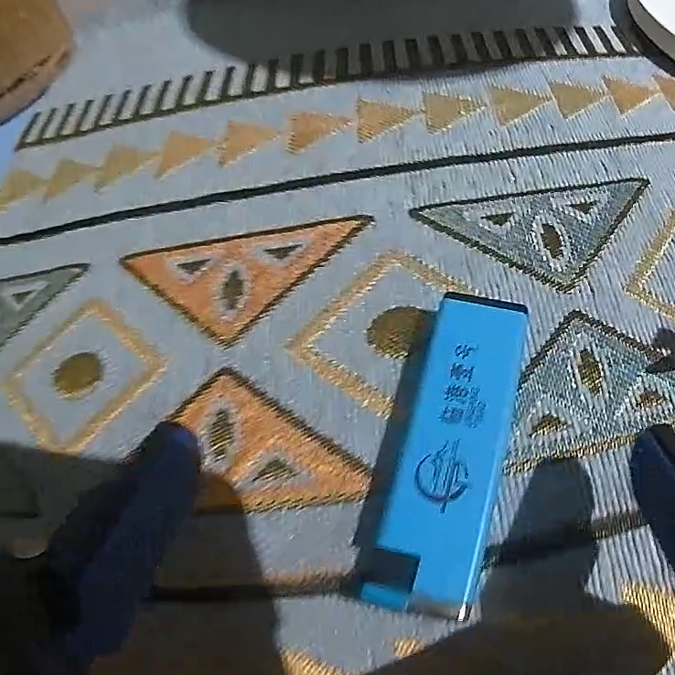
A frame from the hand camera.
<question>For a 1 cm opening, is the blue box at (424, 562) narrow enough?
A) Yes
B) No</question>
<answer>B</answer>
